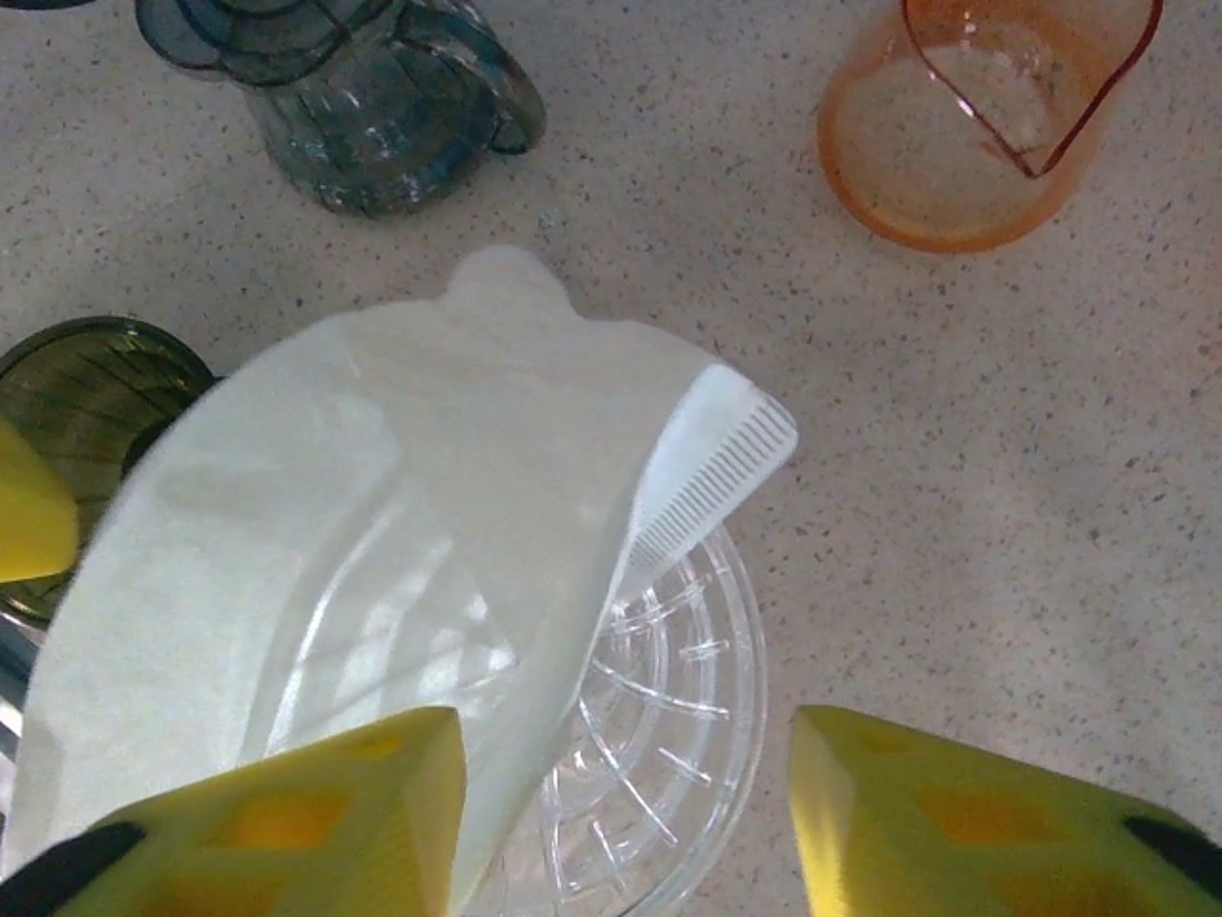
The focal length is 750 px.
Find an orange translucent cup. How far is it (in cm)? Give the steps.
Location: (961, 113)
Edge pixels: (818, 126), (1100, 126)
Size in the image = 1100 - 818 = 282 px
Real size ≈ 11.3 cm
Depth = focal length · real size / size in the image = 750 · 11.3 / 282 = 30.1 cm
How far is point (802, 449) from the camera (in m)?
0.301
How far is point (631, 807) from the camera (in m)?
0.288
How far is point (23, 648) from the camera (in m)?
0.330
